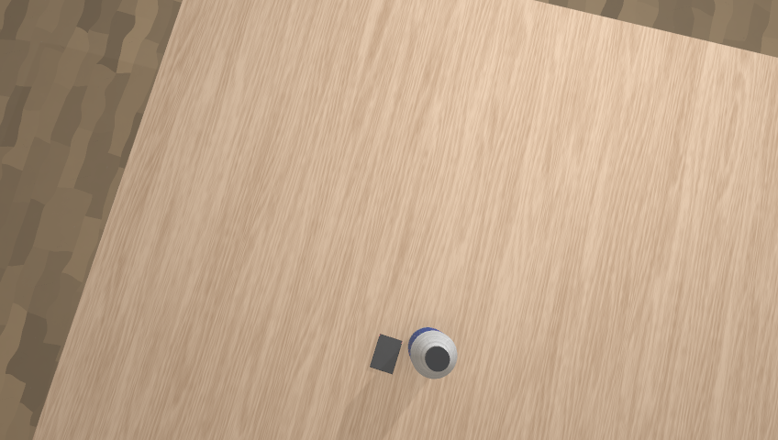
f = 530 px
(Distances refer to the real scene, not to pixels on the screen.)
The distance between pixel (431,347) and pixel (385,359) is 17.5 centimeters.
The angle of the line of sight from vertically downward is 9°.
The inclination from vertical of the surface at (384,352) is 90°.
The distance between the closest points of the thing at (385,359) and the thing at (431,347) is 0.9 centimeters.
